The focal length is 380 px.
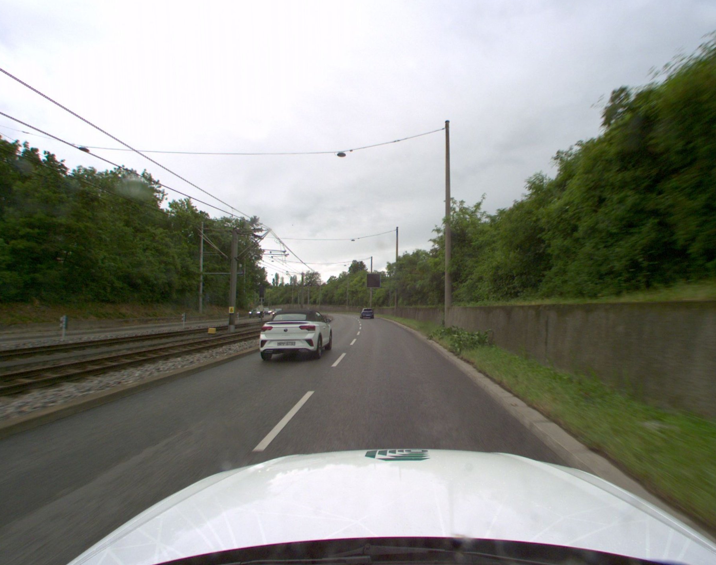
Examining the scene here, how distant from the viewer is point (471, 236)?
66.6 feet

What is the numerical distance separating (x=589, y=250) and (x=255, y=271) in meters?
79.2

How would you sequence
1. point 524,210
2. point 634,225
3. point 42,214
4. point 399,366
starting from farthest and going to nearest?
point 42,214
point 524,210
point 399,366
point 634,225

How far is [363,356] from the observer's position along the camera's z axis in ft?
39.1

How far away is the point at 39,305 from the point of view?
28.3 metres

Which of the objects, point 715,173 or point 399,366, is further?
point 399,366

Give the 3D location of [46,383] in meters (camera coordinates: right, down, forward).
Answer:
(-6.16, 2.03, 8.17)

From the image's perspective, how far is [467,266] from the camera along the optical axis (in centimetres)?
1993

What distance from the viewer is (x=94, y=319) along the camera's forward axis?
1221 inches

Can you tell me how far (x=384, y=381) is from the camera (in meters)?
7.71

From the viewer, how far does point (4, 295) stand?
1033 inches

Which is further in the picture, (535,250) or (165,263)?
(165,263)

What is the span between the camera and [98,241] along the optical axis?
106 ft

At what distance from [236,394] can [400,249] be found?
45.0 metres

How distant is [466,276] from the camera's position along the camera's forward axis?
1992 cm

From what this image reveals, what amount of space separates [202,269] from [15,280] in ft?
87.1

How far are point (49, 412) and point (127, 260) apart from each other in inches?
1400

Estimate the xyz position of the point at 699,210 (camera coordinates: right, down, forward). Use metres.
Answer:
(5.24, -1.09, 5.46)

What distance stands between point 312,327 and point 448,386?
4.97m

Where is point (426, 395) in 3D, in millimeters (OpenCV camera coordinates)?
(1219, 1965, 6523)

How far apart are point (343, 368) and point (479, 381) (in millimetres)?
3712

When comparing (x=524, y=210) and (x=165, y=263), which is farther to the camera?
(x=165, y=263)

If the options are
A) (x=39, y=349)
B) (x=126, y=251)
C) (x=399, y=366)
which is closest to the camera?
(x=399, y=366)
